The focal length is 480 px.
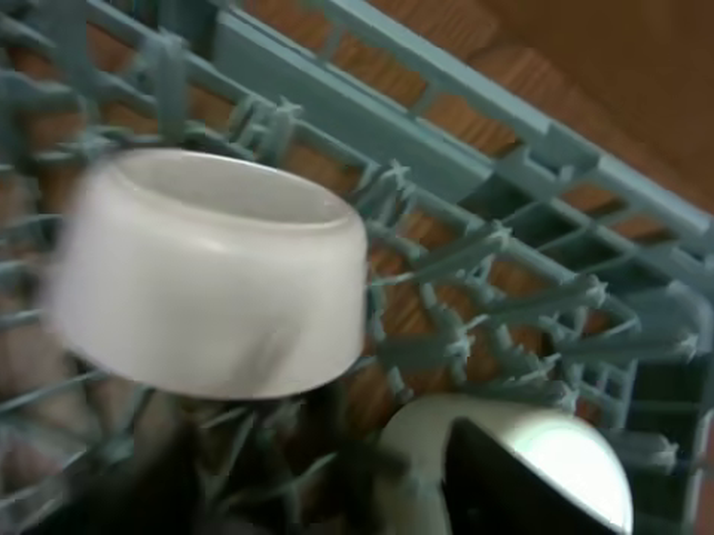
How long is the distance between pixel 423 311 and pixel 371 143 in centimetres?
10.2

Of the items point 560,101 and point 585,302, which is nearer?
point 585,302

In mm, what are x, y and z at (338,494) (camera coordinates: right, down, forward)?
(-10, 117, 249)

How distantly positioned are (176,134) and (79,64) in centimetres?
6.4

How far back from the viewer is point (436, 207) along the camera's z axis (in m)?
0.299

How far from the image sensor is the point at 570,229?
278 millimetres

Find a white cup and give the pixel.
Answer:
(206, 275)

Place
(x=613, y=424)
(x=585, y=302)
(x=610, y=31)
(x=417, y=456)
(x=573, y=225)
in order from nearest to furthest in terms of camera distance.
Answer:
(x=417, y=456) < (x=585, y=302) < (x=573, y=225) < (x=613, y=424) < (x=610, y=31)

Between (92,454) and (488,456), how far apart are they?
0.656 ft

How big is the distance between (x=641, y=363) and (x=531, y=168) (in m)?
0.155

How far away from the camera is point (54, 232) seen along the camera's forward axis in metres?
0.229

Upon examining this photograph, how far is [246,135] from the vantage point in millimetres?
261

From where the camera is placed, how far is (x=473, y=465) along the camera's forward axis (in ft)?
0.258

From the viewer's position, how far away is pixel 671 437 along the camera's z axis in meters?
0.280

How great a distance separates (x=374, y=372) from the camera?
0.895ft

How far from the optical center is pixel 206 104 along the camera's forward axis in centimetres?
26.7

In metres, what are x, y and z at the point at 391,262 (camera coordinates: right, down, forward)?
(0.020, -0.003, 0.286)

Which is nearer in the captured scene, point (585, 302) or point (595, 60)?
point (585, 302)
